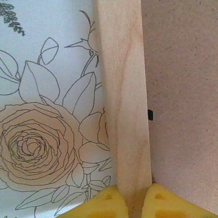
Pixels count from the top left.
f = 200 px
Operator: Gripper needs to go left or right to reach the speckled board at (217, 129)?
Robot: right
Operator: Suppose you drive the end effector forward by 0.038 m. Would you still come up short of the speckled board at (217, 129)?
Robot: no
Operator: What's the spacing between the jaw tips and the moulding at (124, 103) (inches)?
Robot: 1.8 in
